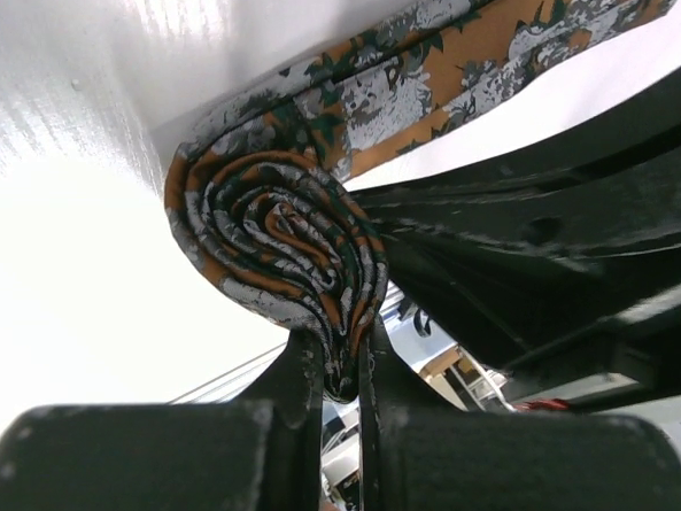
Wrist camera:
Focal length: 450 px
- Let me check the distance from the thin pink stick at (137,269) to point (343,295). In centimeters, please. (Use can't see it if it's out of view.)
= can't see it
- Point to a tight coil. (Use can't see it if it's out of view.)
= (277,235)
